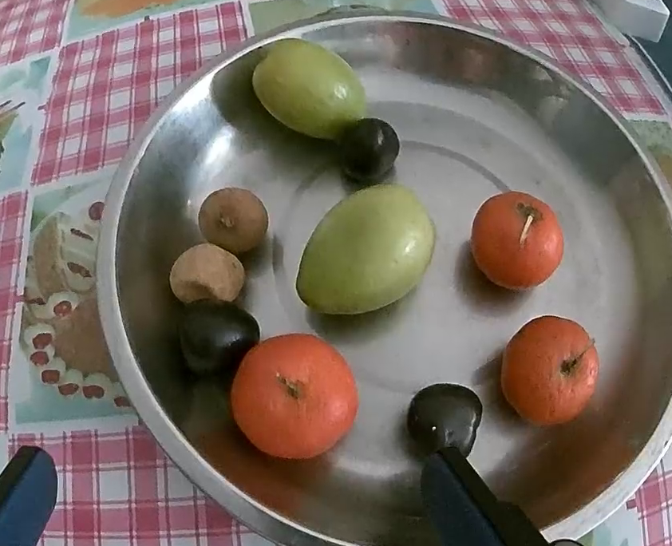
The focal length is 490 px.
[request] 0.1 meters: is pixel x=581, y=43 farther than that from the camera? Answer yes or no.
[reply] Yes
[request] Pixel x=583, y=112 is it farther from camera than pixel x=1, y=369? Answer yes or no.
[reply] Yes
[request] Depth of pixel x=8, y=187 from the viewer in m?
[reply] Depth: 0.214 meters.
[request] Pixel x=58, y=243 and pixel x=8, y=119: which of them is farther from the lens?
[reply] Pixel x=8, y=119.
[request] 0.14 meters — is pixel x=514, y=78 closer than that to the camera? Answer yes or no.
[reply] No
